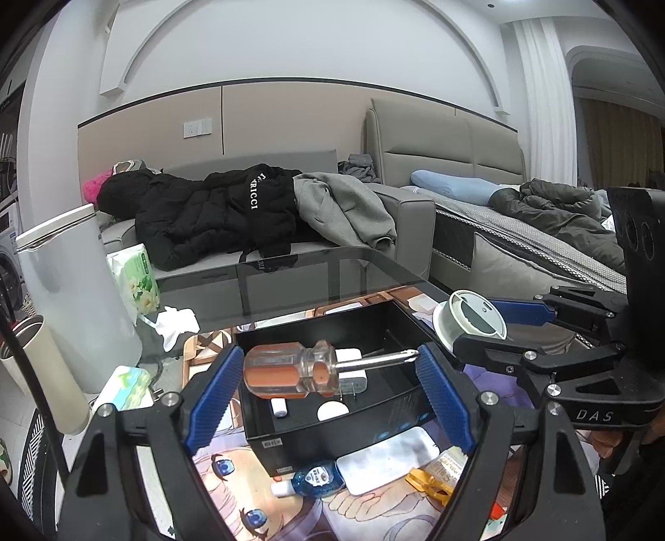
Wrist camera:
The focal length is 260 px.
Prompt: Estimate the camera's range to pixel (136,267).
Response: 33.6 centimetres, roughly.

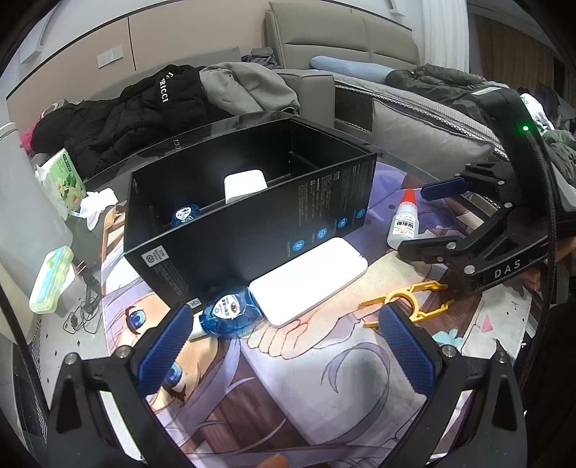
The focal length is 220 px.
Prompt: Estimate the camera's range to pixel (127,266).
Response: 17.8 centimetres, roughly.

